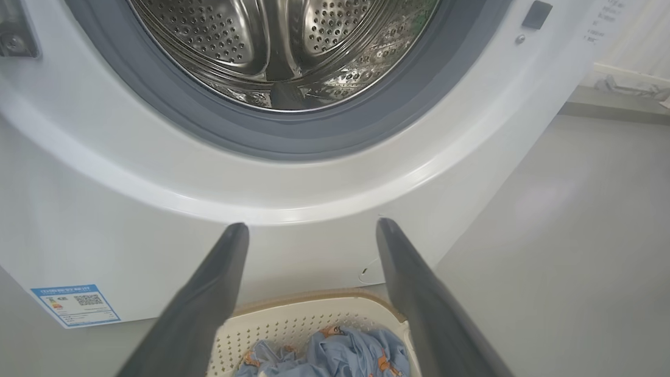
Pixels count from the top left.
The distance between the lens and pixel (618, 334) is 61 centimeters.
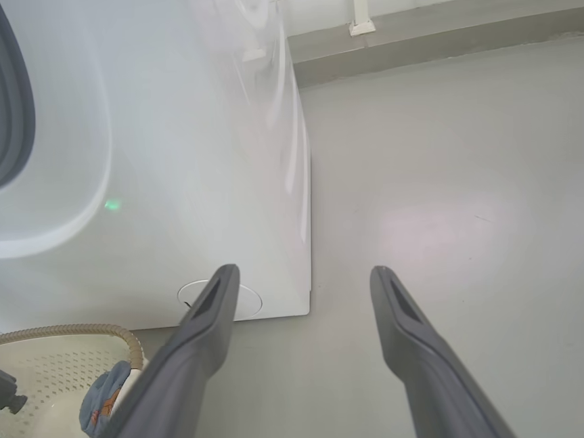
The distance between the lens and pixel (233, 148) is 27 centimeters.
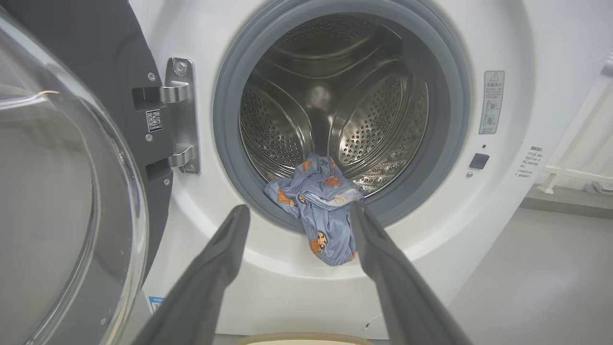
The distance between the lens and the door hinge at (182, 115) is 28 centimeters.
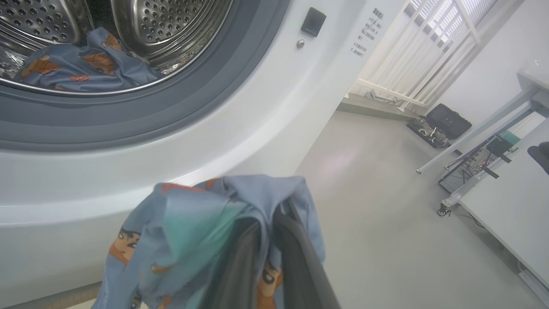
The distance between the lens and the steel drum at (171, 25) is 46 centimeters.
